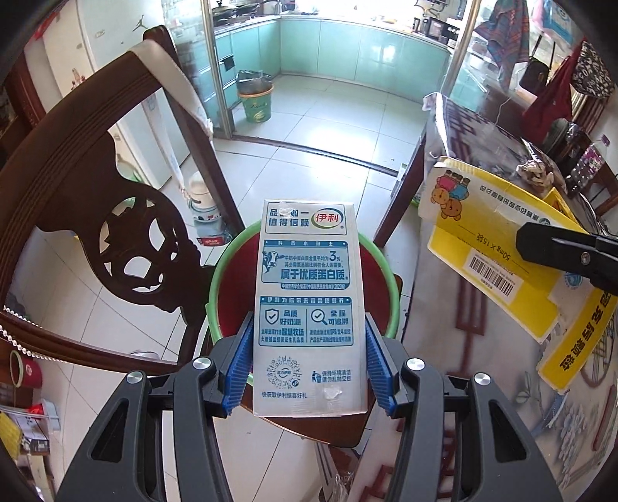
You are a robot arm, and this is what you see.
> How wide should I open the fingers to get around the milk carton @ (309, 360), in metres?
about 0.049 m
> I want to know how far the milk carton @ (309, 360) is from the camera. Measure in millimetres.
about 95 mm
